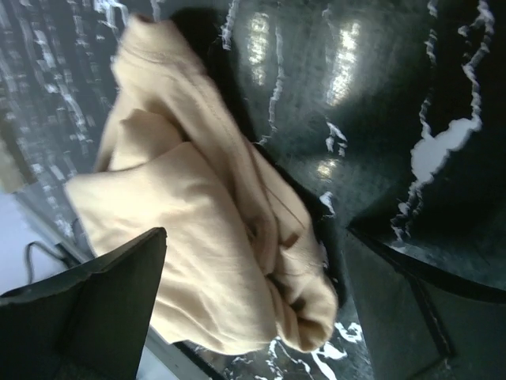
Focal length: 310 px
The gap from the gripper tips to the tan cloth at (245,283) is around 0.03 m.
